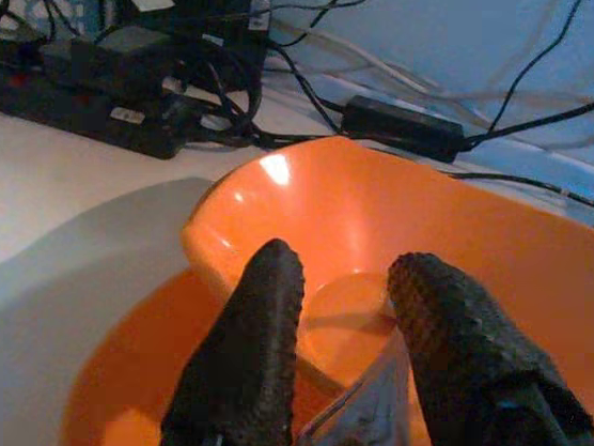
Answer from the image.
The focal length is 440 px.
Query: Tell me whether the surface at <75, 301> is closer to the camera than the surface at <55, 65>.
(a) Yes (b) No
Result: a
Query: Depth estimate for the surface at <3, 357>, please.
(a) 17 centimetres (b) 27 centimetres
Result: a
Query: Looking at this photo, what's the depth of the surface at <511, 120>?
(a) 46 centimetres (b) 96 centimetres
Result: a
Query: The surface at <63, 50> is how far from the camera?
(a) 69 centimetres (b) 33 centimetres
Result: b
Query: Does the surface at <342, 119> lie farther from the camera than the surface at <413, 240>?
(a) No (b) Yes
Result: b
